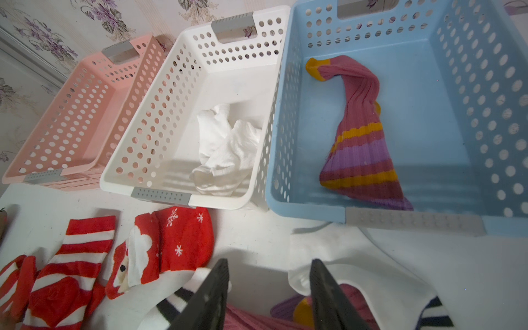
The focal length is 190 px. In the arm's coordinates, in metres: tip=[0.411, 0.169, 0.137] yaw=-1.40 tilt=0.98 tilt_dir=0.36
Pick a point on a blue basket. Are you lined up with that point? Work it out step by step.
Blue basket: at (444, 53)
Where the gripper would land, going straight down: (298, 270)
Gap right in the image ≈ 0.216 m
Gap up in the image ≈ 0.241 m
Image right, in the arm's axes = (cos(yaw), sin(yaw)) = (cos(-1.40), sin(-1.40)) = (0.170, -0.985)
Image up, in the arm's axes = (-sin(yaw), cos(yaw)) = (0.985, 0.170)
Move = gap right · image right + gap up · image up = 0.216 · (0.170, -0.985) + 0.241 · (0.985, 0.170) = (0.274, -0.172) m
New position = tip + move = (0.411, 0.169) + (0.274, -0.172) = (0.685, -0.003) m
Length of the move = √(0.274² + (-0.172)²) = 0.324 m
Lined up (within 0.02 m)? 0.324 ≥ 0.02, so no
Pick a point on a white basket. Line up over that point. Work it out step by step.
White basket: at (209, 72)
Where the gripper would land, going straight down: (298, 270)
Gap right in the image ≈ -0.164 m
Gap up in the image ≈ 0.352 m
Image right, in the arm's axes = (cos(yaw), sin(yaw)) = (cos(-1.40), sin(-1.40)) = (0.170, -0.985)
Image up, in the arm's axes = (-sin(yaw), cos(yaw)) = (0.985, 0.170)
Move = gap right · image right + gap up · image up = -0.164 · (0.170, -0.985) + 0.352 · (0.985, 0.170) = (0.319, 0.221) m
New position = tip + move = (0.411, 0.169) + (0.319, 0.221) = (0.730, 0.390) m
Length of the move = √(0.319² + 0.221²) = 0.388 m
Lined up already (within 0.02 m)? 0.388 ≥ 0.02, so no
